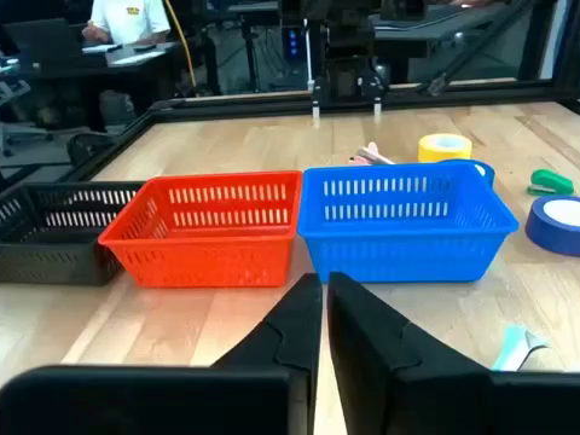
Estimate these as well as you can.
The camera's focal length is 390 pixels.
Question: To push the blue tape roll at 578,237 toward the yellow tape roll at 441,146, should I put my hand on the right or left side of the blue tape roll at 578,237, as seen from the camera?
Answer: right

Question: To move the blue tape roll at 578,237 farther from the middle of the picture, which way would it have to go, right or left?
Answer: right

